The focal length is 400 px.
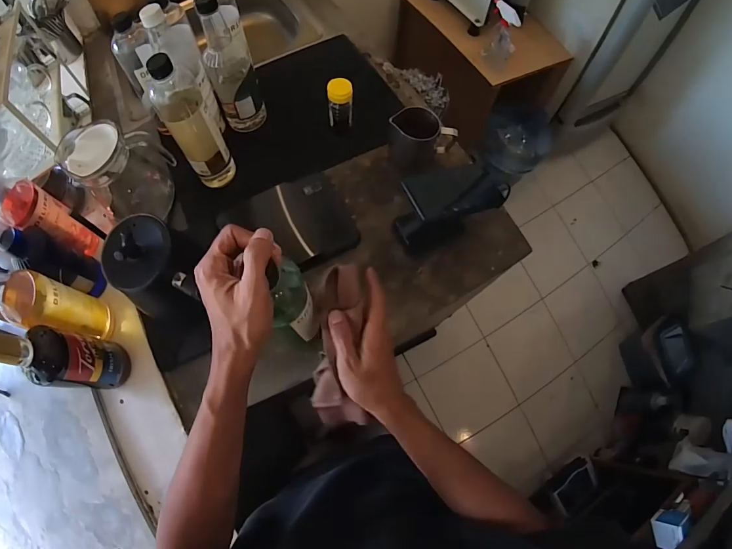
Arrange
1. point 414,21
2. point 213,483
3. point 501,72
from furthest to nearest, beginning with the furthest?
point 414,21 → point 501,72 → point 213,483

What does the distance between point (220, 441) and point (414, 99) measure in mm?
645

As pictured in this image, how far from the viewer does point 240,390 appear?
32.5cm

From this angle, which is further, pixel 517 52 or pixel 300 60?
pixel 517 52

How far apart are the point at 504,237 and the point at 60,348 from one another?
25.53 inches

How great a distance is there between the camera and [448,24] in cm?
108.0

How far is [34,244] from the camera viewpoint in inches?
15.51

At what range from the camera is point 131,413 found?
50.3 centimetres

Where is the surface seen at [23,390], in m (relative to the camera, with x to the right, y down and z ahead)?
(-1.473, 0.555, 1.237)

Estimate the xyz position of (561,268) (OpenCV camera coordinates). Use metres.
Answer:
(0.783, -0.010, 1.472)

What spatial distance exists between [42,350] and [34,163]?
12.27 inches

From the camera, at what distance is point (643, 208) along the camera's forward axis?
1548 mm

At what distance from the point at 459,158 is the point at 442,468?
0.499 meters

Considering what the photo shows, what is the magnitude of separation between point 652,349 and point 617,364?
0.213 metres

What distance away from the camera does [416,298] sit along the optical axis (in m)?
0.583

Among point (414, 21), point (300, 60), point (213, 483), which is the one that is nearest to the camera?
point (213, 483)

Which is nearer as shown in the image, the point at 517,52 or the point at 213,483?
the point at 213,483

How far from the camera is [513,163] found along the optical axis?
1419 millimetres

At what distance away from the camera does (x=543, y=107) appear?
3.860ft

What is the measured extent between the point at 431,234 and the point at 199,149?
0.370 meters

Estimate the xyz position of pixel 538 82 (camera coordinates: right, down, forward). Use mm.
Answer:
(583, -607, 1120)

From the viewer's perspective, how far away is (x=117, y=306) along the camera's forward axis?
54.7cm

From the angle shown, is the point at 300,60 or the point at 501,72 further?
the point at 501,72
